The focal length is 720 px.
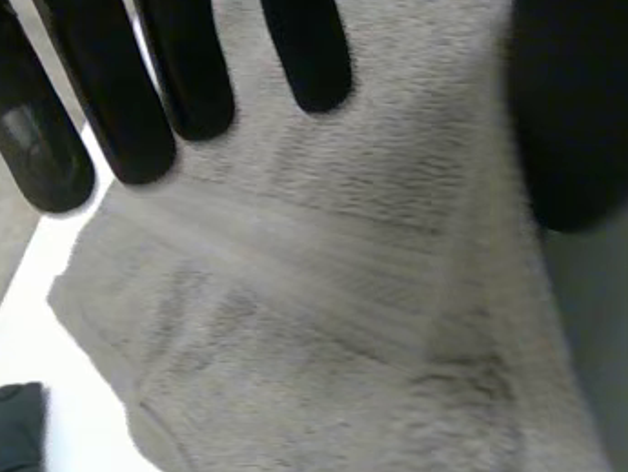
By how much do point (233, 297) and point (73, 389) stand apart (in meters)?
0.14

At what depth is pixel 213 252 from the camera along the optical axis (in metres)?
0.28

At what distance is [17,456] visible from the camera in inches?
11.97

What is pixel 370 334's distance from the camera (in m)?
0.19

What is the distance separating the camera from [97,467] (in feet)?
0.93

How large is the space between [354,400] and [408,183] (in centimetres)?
6.3

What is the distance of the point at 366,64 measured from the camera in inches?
9.75

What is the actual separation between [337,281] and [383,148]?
4.4cm

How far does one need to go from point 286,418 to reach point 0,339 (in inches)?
16.31

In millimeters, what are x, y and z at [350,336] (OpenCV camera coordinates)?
(10, 27, 197)

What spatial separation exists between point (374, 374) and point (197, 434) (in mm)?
74

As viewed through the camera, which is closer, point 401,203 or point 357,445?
point 357,445

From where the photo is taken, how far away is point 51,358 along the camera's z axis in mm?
396

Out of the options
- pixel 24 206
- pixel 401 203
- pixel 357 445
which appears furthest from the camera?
pixel 24 206

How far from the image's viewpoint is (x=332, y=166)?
24.0cm

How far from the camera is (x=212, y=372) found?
239 millimetres

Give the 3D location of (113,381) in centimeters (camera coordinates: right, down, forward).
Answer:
(-8.5, 6.1, 29.7)

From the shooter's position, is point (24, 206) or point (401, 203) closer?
point (401, 203)

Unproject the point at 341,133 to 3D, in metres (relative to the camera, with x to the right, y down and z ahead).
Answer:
(0.009, -0.035, 0.244)

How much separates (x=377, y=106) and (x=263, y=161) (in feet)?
0.20

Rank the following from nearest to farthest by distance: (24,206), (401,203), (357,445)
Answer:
1. (357,445)
2. (401,203)
3. (24,206)

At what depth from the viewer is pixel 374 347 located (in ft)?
0.62
